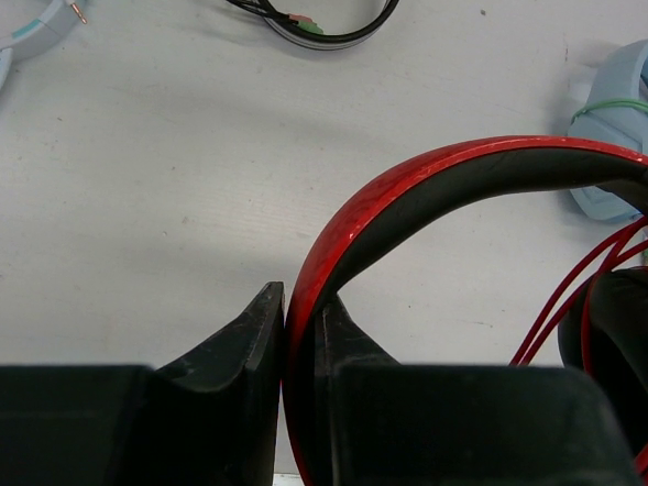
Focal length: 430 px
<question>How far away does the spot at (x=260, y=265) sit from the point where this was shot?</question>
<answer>37.8 centimeters</answer>
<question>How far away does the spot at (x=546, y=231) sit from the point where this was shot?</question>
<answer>46.3 centimeters</answer>
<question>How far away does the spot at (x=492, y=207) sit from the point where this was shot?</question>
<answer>44.6 centimeters</answer>
